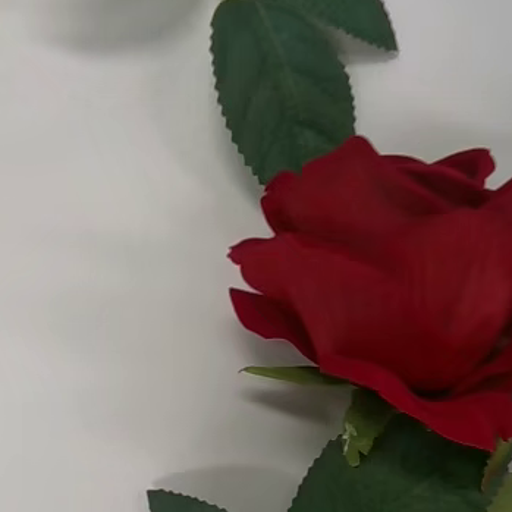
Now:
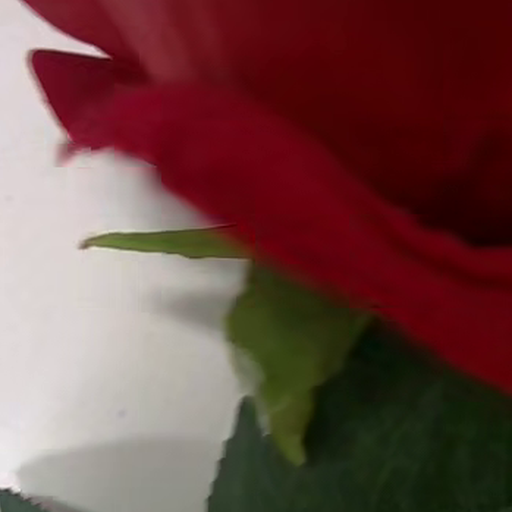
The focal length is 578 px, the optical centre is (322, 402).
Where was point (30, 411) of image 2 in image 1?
[168, 447]
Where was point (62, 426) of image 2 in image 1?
[185, 456]
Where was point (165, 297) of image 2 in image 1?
[250, 391]
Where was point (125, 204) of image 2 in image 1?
[234, 345]
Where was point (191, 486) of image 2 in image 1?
[253, 490]
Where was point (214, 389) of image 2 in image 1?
[271, 439]
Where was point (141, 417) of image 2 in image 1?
[230, 452]
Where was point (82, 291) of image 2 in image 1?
[206, 385]
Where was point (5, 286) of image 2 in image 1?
[164, 380]
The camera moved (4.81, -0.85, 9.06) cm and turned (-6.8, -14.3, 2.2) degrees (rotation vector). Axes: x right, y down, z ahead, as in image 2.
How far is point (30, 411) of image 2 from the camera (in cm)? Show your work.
Same point in image 1: (168, 447)
Lens distortion: small
Without the rotation = (168, 447) rotated by (6.8, 14.3, -2.2) degrees = (317, 381)
Disparity in x = 317 - 30 = 287 px
Pixels from centre = 317 - 322 = -5 px
Depth = (focal length * move right - pixels from centre * move ahead) / disparity = (578 * 4.81 - (-5) * 9.06) / 287 = (2780.18 - (-45.3)) / 287 = 2825.48 / 287 = 9.8 cm
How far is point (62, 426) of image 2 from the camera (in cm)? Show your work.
Same point in image 1: (185, 456)
Lens distortion: small
Without the rotation = (185, 456) rotated by (6.8, 14.3, -2.2) degrees = (333, 389)
Disparity in x = 333 - 62 = 271 px
Pixels from centre = 333 - 322 = 11 px
Depth = (focal length * move right - pixels from centre * move ahead) / disparity = (578 * 4.81 - 11 * 9.06) / 271 = (2780.18 - 99.66) / 271 = 2680.52 / 271 = 9.9 cm
